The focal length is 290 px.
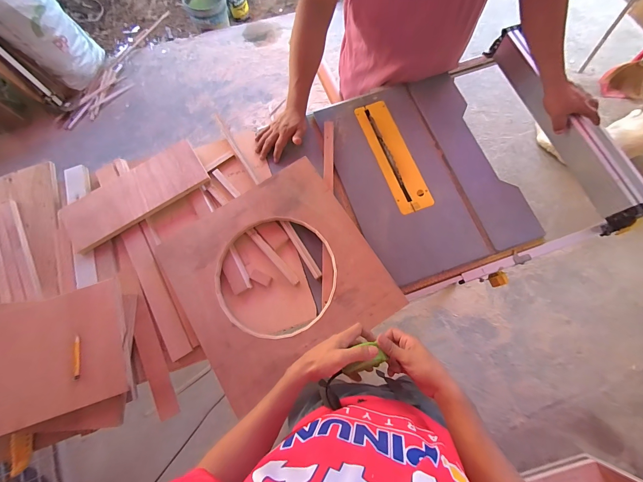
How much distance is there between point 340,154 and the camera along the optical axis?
80.2cm

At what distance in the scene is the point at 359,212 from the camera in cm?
76.8

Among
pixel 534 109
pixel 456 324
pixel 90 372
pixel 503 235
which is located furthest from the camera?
pixel 456 324

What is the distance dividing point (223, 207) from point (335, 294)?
14.10 inches

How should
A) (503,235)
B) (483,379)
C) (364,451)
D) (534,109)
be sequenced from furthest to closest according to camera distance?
1. (483,379)
2. (534,109)
3. (503,235)
4. (364,451)

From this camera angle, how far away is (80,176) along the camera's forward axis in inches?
30.76

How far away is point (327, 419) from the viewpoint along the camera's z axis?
1.334 ft

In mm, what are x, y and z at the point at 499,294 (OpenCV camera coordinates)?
(910, 273, 1466)

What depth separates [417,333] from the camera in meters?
1.455

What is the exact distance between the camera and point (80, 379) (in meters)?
0.605

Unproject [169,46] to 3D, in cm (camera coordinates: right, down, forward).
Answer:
(-114.2, -145.9, 214.3)

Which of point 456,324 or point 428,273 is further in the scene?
point 456,324

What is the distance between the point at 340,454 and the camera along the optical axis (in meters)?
0.324

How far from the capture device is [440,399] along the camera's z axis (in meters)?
0.455

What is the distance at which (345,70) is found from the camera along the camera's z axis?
95.5cm

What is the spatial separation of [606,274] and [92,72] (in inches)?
131.44

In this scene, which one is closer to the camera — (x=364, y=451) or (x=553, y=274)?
(x=364, y=451)

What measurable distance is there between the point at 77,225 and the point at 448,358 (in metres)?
1.536

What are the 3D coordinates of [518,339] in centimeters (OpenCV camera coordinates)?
(94.6, 47.3, 137.3)

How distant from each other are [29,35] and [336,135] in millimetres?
2157

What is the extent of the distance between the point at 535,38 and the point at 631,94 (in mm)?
1907

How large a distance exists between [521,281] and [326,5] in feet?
4.991

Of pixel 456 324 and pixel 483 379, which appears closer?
pixel 483 379
